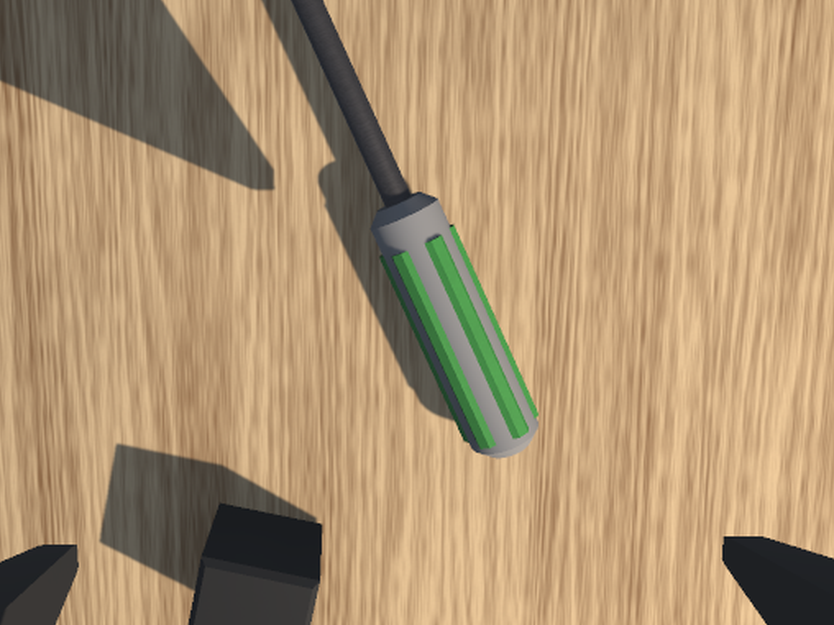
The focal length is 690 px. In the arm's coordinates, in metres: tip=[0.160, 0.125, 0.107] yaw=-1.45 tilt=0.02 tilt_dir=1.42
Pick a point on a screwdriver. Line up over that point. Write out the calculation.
Screwdriver: pixel (421, 251)
Spot straight below the gripper: (371, 382)
Gap right in the picture ≈ 0.009 m
Gap up in the picture ≈ 0.036 m
Picture right, in the arm's axes = (cos(yaw), sin(yaw)) = (cos(-1.45), sin(-1.45)) = (0.121, -0.993)
Picture up, in the arm's axes = (-sin(yaw), cos(yaw)) = (0.993, 0.121)
Move = gap right × picture right + gap up × picture up = 0.009 × (0.121, -0.993) + 0.036 × (0.993, 0.121) = (0.037, -0.005) m
Target = tip + move = (0.160, 0.125) + (0.037, -0.005) = (0.197, 0.120) m
Distance to move = √(0.037² + (-0.005)²) = 0.037 m
Lined up before moving (within 0.02 m)? 0.037 ≥ 0.02, so no
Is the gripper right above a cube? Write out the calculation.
Cube: pixel (256, 574)
Spot straight below the gripper: (371, 382)
Gap right in the picture ≈ -0.027 m
Gap up in the picture ≈ -0.034 m
Picture right, in the arm's axes = (cos(yaw), sin(yaw)) = (cos(-1.45), sin(-1.45)) = (0.121, -0.993)
Picture up, in the arm's axes = (-sin(yaw), cos(yaw)) = (0.993, 0.121)
Move = gap right × picture right + gap up × picture up = -0.027 × (0.121, -0.993) + (-0.034) × (0.993, 0.121) = (-0.037, 0.023) m
Target = tip + move = (0.160, 0.125) + (-0.037, 0.023) = (0.123, 0.148) m
Distance to move = √((-0.037)² + 0.023²) = 0.044 m
Lined up (within 0.02 m)? 0.044 ≥ 0.02, so no
